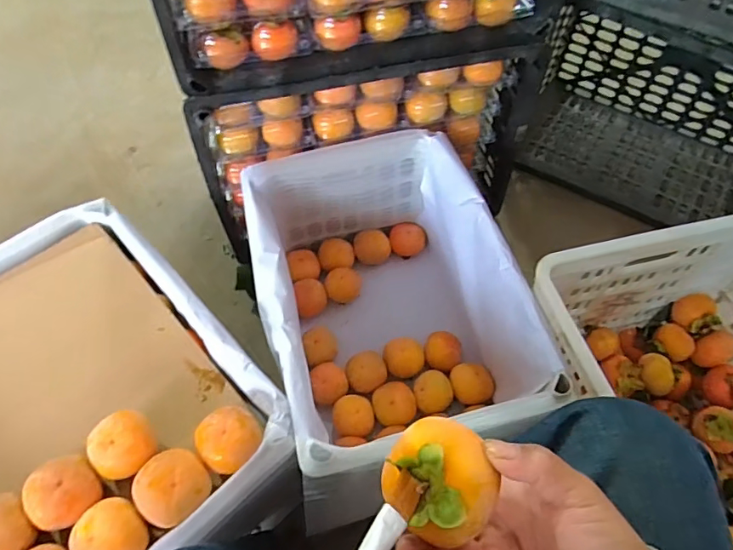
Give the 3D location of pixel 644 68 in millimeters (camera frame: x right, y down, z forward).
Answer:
(529, -392, 959)

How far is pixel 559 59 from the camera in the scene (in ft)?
3.405

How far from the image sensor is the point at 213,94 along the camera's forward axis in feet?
2.016

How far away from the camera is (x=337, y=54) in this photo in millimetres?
638

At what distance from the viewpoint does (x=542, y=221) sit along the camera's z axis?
91.8 centimetres

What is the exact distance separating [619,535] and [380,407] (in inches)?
17.44

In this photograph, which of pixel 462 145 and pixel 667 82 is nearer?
pixel 462 145

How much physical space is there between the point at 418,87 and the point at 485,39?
0.339ft

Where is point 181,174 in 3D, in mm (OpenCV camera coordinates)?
(-366, -199, 990)

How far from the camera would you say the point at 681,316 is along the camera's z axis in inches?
27.35

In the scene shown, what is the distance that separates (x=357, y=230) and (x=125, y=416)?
18.32 inches

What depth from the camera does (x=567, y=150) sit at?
99.7cm

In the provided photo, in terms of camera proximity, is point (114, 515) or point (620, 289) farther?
point (620, 289)

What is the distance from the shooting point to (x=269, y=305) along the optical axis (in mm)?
571

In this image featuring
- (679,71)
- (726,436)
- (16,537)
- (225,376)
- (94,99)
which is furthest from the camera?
(94,99)

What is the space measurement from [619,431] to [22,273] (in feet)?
2.137

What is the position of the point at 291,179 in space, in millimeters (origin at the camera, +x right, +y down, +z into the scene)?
(-102, -129, 678)

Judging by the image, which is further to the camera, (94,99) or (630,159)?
(94,99)

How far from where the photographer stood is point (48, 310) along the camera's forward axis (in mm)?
574

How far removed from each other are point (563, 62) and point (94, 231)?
939 mm

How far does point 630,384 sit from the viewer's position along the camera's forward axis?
0.661 meters

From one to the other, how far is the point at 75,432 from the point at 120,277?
0.178 m

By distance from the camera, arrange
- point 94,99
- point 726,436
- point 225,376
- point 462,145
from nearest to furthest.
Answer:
1. point 225,376
2. point 726,436
3. point 462,145
4. point 94,99
